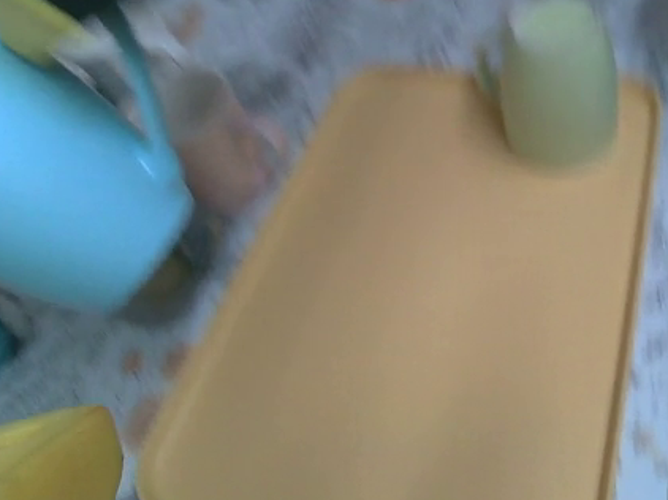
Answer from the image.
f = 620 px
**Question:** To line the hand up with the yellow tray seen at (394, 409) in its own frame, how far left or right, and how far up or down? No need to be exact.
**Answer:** left by 1 cm and down by 19 cm

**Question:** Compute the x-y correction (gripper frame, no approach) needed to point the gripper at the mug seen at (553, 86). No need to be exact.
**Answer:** right by 9 cm and down by 3 cm

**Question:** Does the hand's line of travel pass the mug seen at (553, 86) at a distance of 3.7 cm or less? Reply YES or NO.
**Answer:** NO

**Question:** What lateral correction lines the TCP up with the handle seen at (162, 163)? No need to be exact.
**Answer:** left by 9 cm

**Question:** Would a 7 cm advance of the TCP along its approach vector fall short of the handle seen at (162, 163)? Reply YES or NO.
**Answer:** YES

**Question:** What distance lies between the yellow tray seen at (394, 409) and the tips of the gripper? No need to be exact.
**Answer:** about 28 cm

